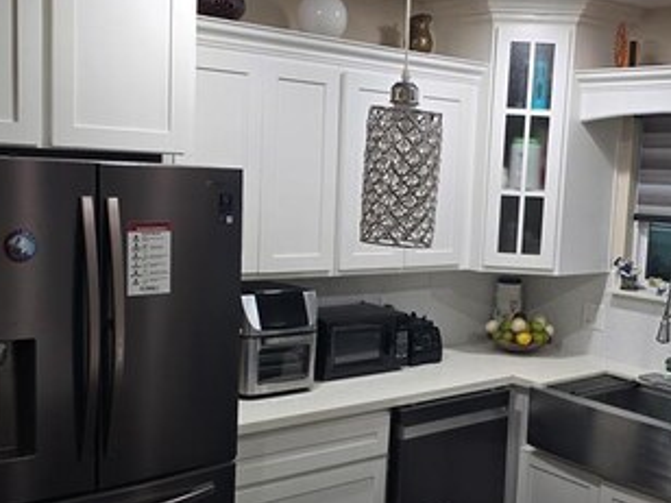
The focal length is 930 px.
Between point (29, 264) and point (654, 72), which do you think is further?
point (654, 72)

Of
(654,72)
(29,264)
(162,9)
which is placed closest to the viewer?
(29,264)

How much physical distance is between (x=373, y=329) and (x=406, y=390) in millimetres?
338

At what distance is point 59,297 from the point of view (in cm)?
239

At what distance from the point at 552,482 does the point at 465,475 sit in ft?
1.13

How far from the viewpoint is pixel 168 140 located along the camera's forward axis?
113 inches

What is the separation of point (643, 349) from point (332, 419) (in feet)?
4.98

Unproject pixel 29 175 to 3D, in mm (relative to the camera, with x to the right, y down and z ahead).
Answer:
(-717, -178, 2320)

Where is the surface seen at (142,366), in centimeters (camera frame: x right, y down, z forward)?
(-51, 31, 254)

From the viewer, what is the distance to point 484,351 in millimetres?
4113

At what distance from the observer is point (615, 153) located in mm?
3932

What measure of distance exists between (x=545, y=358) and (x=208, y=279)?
1.92m

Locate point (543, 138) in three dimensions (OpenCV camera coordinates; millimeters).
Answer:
(864, -470, 3792)

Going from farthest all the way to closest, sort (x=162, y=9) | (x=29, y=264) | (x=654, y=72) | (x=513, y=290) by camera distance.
(x=513, y=290) > (x=654, y=72) > (x=162, y=9) > (x=29, y=264)

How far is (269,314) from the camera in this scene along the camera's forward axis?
10.7 ft

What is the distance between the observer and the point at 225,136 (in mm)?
3177

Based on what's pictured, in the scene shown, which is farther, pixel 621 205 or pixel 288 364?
pixel 621 205

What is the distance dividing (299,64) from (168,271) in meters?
1.09

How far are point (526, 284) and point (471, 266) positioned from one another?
0.54 metres

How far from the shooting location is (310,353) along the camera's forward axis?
331 centimetres

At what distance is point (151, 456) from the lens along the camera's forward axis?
258cm

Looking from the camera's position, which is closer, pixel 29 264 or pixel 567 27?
pixel 29 264

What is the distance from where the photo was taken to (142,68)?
2776 millimetres
